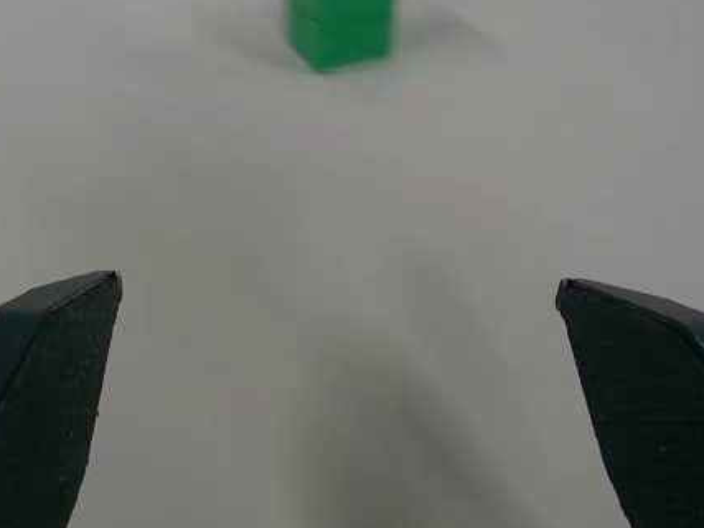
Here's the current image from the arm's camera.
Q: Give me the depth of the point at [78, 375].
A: around 0.081 m
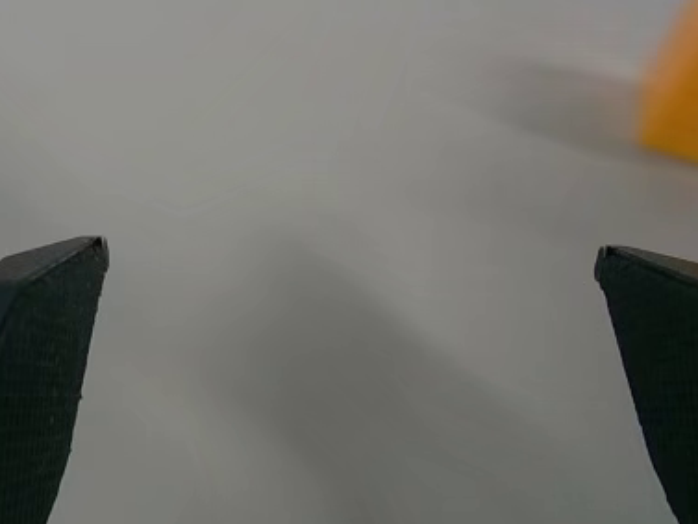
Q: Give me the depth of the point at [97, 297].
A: around 0.100 m
